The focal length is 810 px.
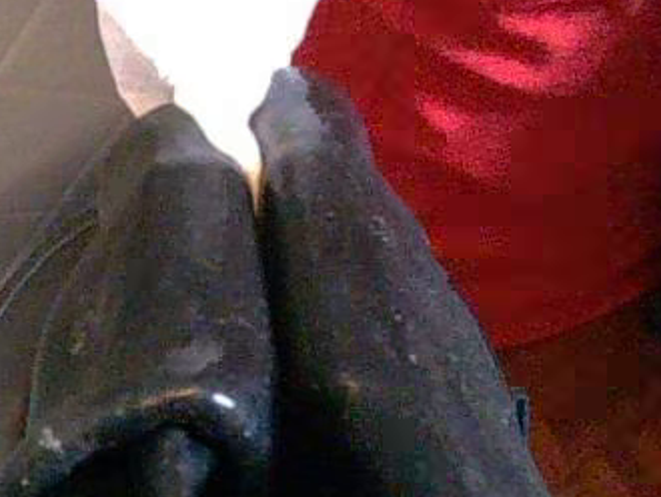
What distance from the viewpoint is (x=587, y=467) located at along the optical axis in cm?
72.2

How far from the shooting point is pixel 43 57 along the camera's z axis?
0.389 m

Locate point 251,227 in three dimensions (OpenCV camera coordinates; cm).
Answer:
(-0.7, -0.2, 6.6)

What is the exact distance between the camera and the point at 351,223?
66 millimetres

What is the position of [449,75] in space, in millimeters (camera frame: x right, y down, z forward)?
(49, -72, 342)

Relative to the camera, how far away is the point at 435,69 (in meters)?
0.338

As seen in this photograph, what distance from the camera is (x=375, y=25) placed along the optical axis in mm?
312

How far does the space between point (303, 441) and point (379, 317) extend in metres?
0.010

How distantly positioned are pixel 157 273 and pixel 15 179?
0.446 meters

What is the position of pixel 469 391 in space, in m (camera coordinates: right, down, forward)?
(0.010, 0.010, 0.060)

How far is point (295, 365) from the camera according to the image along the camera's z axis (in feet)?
0.194

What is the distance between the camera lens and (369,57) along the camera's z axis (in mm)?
332

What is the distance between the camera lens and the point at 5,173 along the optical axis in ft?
1.486

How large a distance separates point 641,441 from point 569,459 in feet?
0.211

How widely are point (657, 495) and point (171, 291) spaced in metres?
0.745

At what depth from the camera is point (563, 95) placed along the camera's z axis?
39.2 cm
